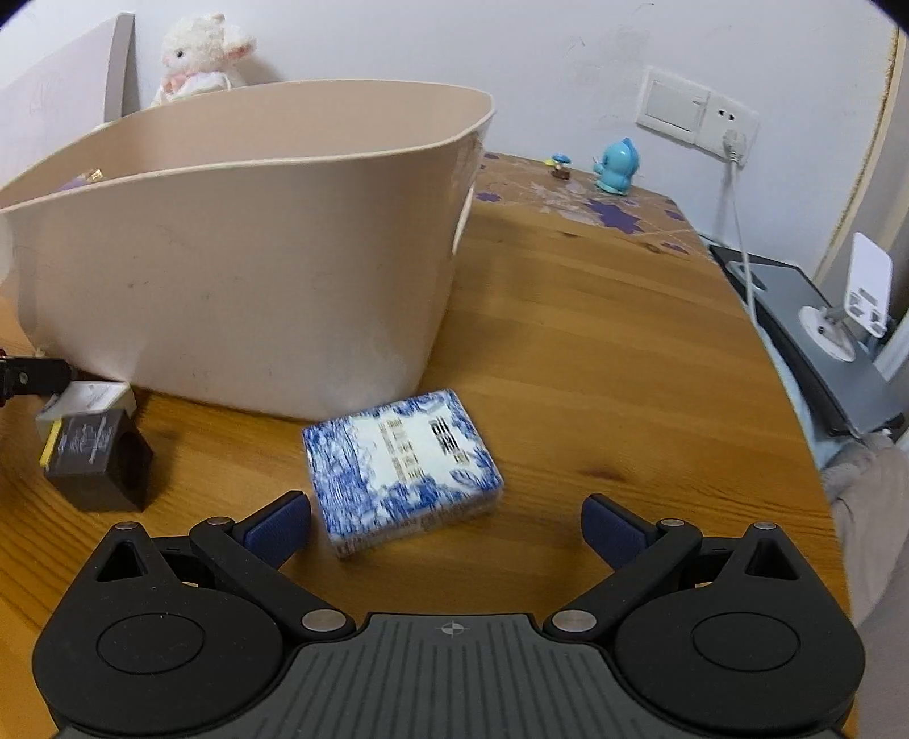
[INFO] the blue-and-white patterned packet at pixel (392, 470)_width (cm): 6.2
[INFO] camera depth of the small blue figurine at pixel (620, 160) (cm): 40.5
